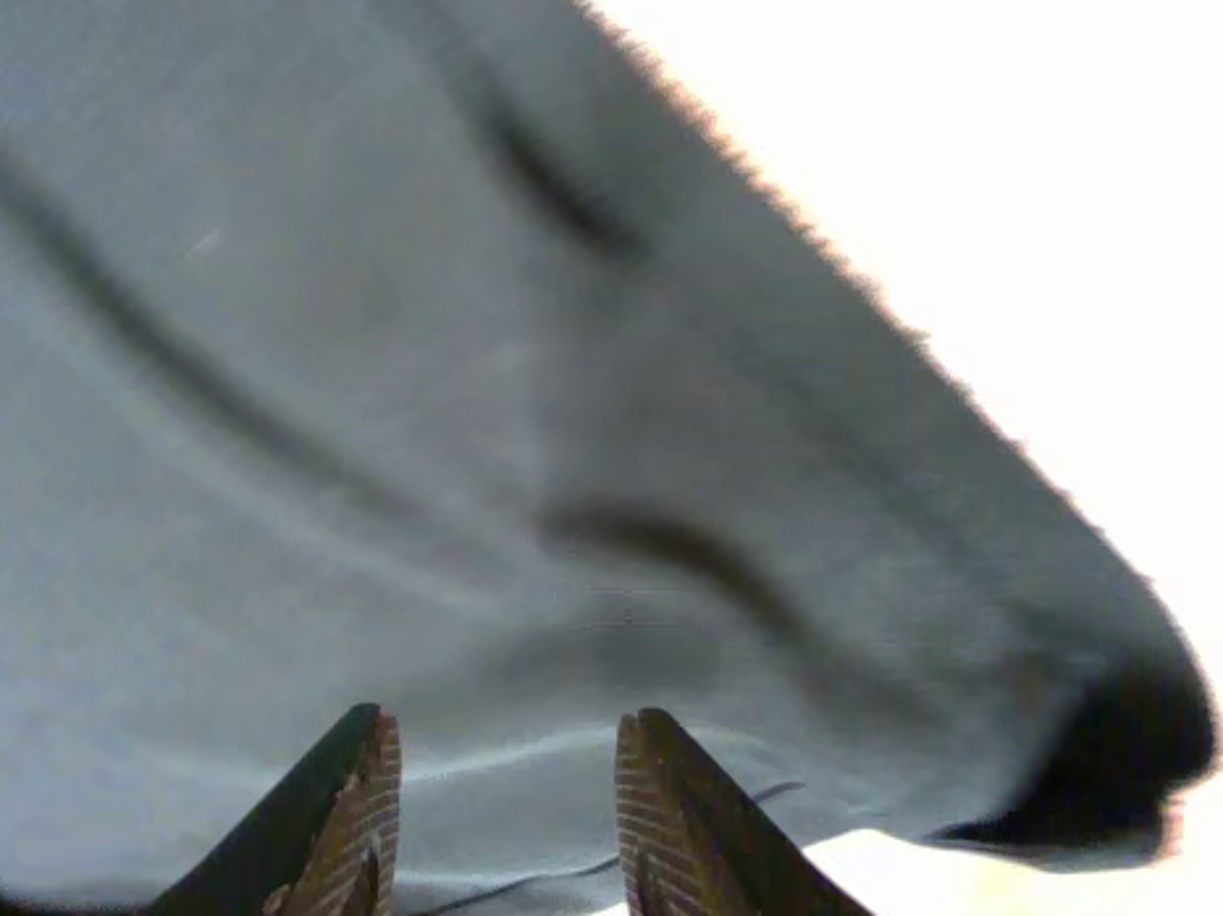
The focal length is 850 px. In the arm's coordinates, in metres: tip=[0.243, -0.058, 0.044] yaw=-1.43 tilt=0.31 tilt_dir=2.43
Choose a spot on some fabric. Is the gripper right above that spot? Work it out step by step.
Fabric: at (282, 379)
Where the gripper would land: (581, 474)
Gap right in the picture ≈ -0.051 m
Gap up in the picture ≈ 0.008 m
Picture right, in the arm's axes = (cos(yaw), sin(yaw)) = (cos(-1.43), sin(-1.43)) = (0.140, -0.990)
Picture up, in the arm's axes = (-sin(yaw), cos(yaw)) = (0.990, 0.140)
Move = gap right × picture right + gap up × picture up = -0.051 × (0.140, -0.990) + 0.008 × (0.990, 0.140) = (0.001, 0.052) m
New position = tip + move = (0.243, -0.058) + (0.001, 0.052) = (0.244, -0.006) m
Length of the move = √(0.001² + 0.052²) = 0.052 m
Lined up (within 0.02 m)? 0.052 ≥ 0.02, so no
